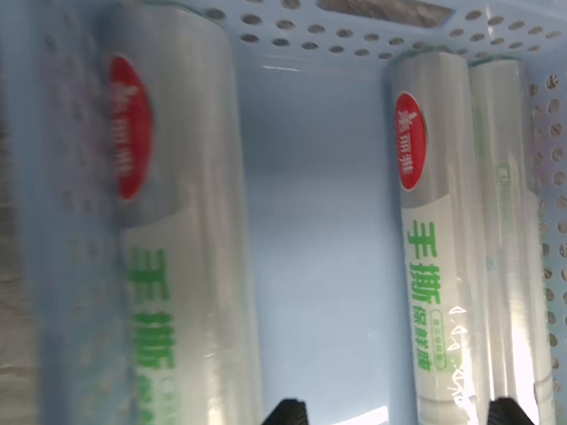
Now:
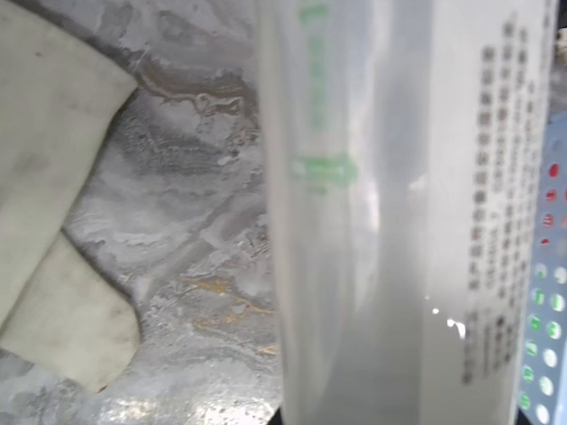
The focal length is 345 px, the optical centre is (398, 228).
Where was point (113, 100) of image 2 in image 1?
out of view
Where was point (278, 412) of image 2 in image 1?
moved
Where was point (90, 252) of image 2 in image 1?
out of view
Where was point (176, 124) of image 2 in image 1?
out of view
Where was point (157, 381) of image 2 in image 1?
out of view
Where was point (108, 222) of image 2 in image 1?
out of view
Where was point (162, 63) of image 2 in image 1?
out of view
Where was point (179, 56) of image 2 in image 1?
out of view
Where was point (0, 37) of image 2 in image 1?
out of view
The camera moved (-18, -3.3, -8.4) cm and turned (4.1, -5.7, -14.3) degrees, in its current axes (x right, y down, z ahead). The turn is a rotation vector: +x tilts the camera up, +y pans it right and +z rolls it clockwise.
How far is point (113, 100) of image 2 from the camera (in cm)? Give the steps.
In image 1: out of view, so can't triangulate
Estimated depth ≈ 16.7 cm
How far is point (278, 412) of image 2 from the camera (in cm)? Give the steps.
In image 1: it moved, so can't triangulate
Estimated depth ≈ 7.5 cm
